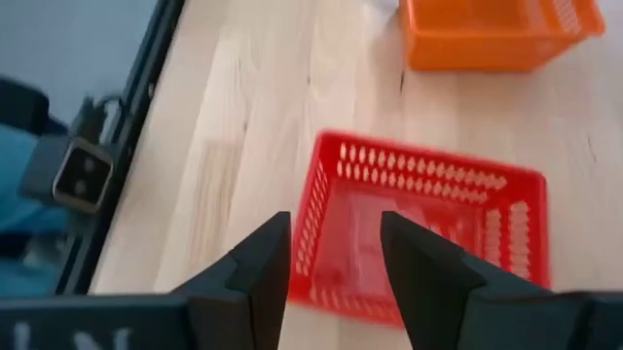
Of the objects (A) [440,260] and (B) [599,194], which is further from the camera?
(B) [599,194]

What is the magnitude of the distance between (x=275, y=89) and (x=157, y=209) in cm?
14.7

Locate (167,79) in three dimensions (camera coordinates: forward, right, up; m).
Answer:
(0.302, -0.137, 0.093)

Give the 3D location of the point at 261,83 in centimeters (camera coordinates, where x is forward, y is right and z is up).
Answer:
(29.9, -4.7, 8.8)

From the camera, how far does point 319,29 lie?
32.3 cm

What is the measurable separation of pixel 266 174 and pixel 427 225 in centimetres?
13.4

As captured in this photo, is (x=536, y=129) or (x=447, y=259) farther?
(x=536, y=129)

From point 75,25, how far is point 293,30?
4.017ft

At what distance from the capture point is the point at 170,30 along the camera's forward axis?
0.32 metres

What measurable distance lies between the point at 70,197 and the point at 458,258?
246 mm

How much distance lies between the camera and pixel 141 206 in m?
0.26

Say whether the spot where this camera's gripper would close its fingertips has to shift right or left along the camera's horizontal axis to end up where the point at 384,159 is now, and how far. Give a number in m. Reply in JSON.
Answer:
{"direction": "right", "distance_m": 0.041}

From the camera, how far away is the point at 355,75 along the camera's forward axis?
30.1 centimetres

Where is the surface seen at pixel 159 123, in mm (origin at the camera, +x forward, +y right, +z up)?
(284, -136, 47)

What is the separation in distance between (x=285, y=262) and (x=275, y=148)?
192mm

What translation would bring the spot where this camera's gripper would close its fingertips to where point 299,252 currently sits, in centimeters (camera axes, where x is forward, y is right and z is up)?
(8.9, -1.8, -2.9)

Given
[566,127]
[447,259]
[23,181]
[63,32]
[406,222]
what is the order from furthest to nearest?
[63,32], [566,127], [23,181], [406,222], [447,259]

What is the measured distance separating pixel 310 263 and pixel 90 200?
16.8cm

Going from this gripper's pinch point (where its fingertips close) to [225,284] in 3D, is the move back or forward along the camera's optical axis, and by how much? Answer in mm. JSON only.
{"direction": "back", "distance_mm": 50}

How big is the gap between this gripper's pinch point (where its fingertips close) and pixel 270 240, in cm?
3.5

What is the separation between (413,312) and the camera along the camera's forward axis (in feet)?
0.28

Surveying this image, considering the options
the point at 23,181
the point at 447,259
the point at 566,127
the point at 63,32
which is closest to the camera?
the point at 447,259

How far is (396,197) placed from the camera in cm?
25.1

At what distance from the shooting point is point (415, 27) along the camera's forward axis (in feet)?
0.85

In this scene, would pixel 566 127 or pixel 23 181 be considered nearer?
pixel 23 181

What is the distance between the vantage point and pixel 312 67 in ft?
1.00

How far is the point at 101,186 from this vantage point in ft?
0.79
